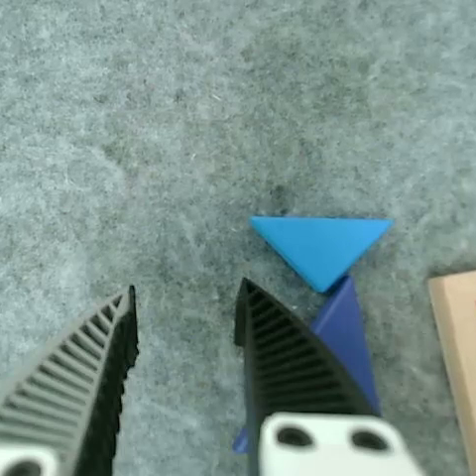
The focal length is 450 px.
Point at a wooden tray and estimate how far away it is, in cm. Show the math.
Position in the image: (456, 338)
Edge pixels: (467, 272), (467, 455)
Apparent size = 455 - 272 = 183 px
Actual size: about 6.0 cm
Depth = focal length * actual size / apparent size = 450 * 6.0 / 183 = 14.8 cm
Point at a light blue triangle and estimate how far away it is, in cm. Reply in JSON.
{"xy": [322, 243], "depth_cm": 14.8}
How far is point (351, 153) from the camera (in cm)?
16.2
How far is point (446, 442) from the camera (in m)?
0.147
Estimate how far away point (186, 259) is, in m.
0.155
